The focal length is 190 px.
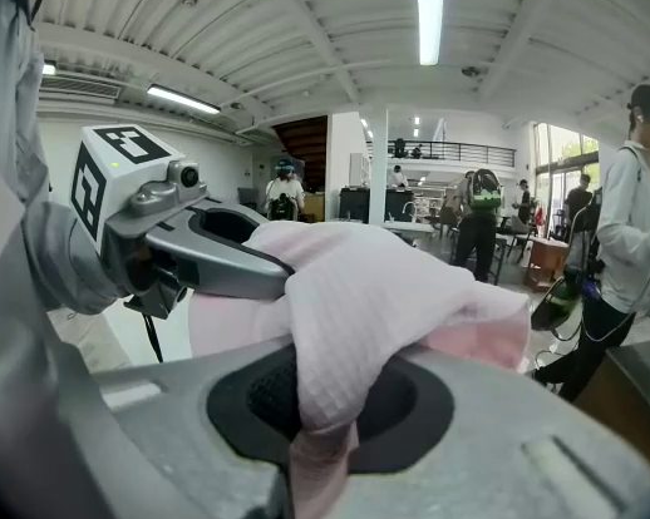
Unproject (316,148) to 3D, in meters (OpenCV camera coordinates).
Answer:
(-0.204, -2.466, 3.786)

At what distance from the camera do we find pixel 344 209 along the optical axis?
323.1cm

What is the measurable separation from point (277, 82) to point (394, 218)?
8.567ft

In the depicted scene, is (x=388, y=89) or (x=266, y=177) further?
(x=266, y=177)

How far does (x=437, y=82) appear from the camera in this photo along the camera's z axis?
1.680 m

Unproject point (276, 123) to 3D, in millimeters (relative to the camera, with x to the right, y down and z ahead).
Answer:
(-1003, -2688, 3168)

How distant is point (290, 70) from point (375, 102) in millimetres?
1325

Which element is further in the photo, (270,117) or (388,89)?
(270,117)

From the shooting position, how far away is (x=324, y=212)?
3.295 m

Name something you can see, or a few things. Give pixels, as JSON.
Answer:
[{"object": "cloth", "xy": [329, 361]}]

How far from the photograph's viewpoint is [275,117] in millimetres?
2889

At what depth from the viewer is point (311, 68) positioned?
68.49 inches

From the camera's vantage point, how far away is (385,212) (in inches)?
112.55

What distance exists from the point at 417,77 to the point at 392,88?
0.455m

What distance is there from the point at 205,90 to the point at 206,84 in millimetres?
306

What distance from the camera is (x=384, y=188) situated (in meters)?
2.624

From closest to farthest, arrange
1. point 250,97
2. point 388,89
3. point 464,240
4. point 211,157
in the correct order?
1. point 464,240
2. point 388,89
3. point 250,97
4. point 211,157

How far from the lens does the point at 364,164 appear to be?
3.964 m
